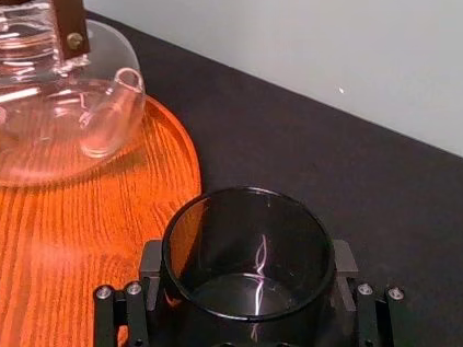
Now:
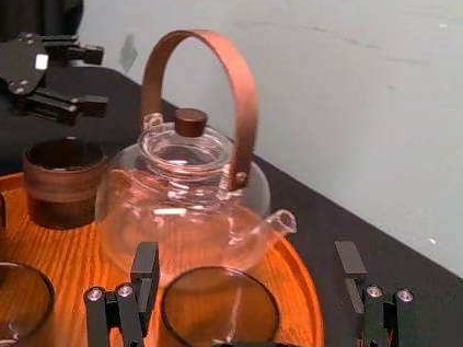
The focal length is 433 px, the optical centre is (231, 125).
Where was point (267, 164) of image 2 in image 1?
[167, 44]
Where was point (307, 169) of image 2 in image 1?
[208, 40]
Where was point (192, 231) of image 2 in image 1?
[38, 117]
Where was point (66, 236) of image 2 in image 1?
out of view
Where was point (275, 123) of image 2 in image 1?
out of view
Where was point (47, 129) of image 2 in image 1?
out of view
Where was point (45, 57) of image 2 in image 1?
out of view
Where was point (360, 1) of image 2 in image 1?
out of view
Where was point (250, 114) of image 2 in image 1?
out of view
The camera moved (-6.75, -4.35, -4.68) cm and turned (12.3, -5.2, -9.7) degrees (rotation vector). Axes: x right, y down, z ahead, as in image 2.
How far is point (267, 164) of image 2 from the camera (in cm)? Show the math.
Same point in image 1: (167, 44)
Lens distortion: small
Without the rotation = (167, 44) rotated by (-12.3, 5.2, 9.7) degrees = (214, 132)
Shift in x = 214 − 267 = -53 px
Pixels from centre = 214 − 231 = -17 px
Depth = (focal length × move right − pixels from centre × move ahead) / shift = (433 × (-6.75) − (-17) × (-4.68)) / (-53) = (-2922.75 − 79.56) / (-53) = -3002.31 / (-53) = 56.6 cm
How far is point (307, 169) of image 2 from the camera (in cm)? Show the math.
Same point in image 1: (208, 40)
Lens distortion: small
Without the rotation = (208, 40) rotated by (-12.3, 5.2, 9.7) degrees = (254, 134)
Shift in x = 254 − 307 = -53 px
Pixels from centre = 254 − 231 = 23 px
Depth = (focal length × move right − pixels from centre × move ahead) / shift = (433 × (-6.75) − 23 × (-4.68)) / (-53) = (-2922.75 − (-107.64)) / (-53) = -2815.11 / (-53) = 53.1 cm
